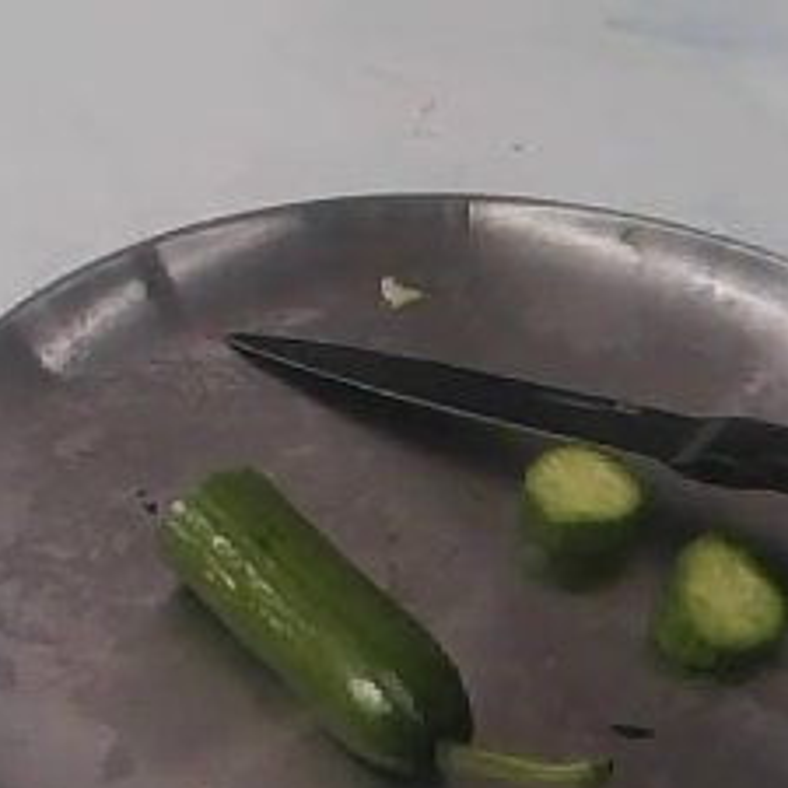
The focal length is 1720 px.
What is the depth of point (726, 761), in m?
0.32
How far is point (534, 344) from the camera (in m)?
0.42
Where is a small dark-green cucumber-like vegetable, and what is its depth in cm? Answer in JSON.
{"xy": [344, 646], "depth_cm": 30.9}
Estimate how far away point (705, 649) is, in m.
0.34
